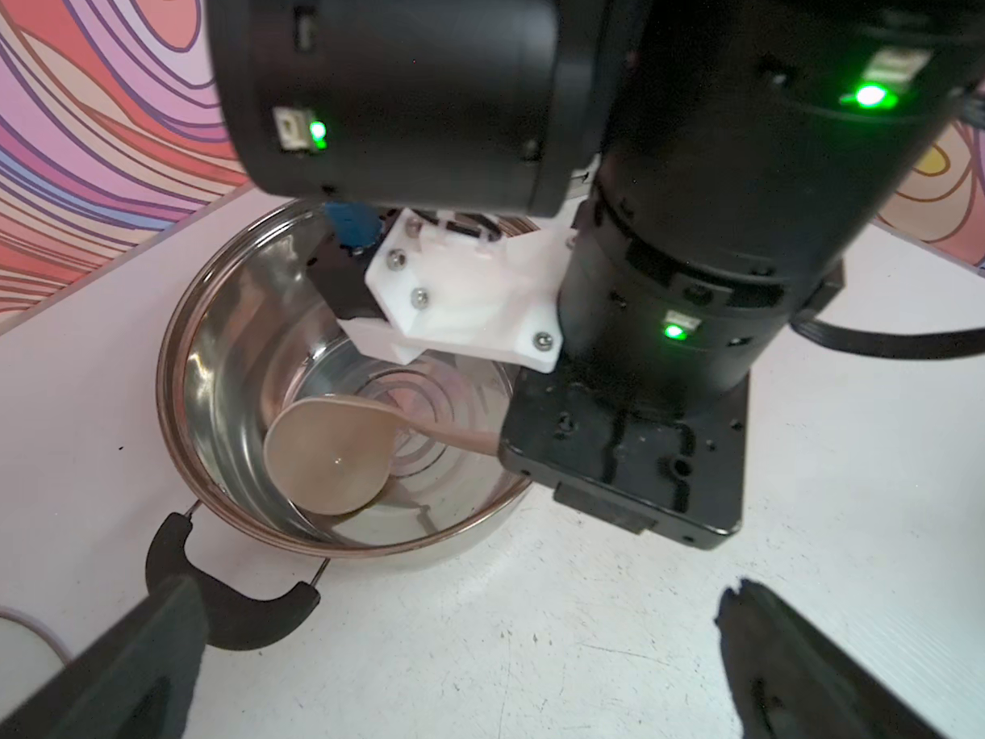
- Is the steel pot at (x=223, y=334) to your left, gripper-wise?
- yes
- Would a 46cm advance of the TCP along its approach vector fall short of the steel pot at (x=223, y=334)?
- no
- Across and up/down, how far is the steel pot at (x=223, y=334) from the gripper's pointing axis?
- left: 16.3cm / down: 9.3cm
